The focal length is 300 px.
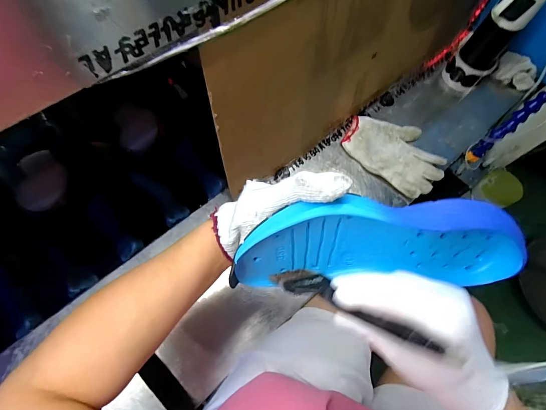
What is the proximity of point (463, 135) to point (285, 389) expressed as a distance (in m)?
0.58

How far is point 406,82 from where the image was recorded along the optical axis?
0.65m

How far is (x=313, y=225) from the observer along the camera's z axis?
0.864 feet

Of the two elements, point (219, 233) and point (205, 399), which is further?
point (205, 399)

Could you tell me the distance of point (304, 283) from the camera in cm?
28.2

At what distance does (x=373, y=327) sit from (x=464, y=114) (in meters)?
0.59

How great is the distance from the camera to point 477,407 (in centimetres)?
22.4

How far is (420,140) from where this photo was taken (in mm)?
620

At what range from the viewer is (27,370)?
0.24m

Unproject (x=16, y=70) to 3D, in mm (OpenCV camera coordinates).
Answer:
(-393, -205, 465)

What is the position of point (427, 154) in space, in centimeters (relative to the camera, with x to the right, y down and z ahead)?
(29.8, -9.7, 58.4)

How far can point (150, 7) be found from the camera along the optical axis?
0.34 metres

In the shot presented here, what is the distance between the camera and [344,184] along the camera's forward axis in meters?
0.23

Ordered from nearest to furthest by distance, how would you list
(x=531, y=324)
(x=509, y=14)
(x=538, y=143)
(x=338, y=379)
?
(x=338, y=379) → (x=509, y=14) → (x=538, y=143) → (x=531, y=324)

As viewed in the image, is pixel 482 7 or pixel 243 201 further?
pixel 482 7

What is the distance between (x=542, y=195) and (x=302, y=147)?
4.637 ft

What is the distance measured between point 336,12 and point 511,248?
0.30 m

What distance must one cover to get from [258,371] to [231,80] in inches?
14.24

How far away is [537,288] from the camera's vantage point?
119.8 centimetres

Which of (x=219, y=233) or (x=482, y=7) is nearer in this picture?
(x=219, y=233)

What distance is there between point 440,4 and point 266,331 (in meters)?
0.60

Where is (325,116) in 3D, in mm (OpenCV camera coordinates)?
(94, -159, 541)

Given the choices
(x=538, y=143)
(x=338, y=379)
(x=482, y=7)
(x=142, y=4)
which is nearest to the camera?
(x=142, y=4)
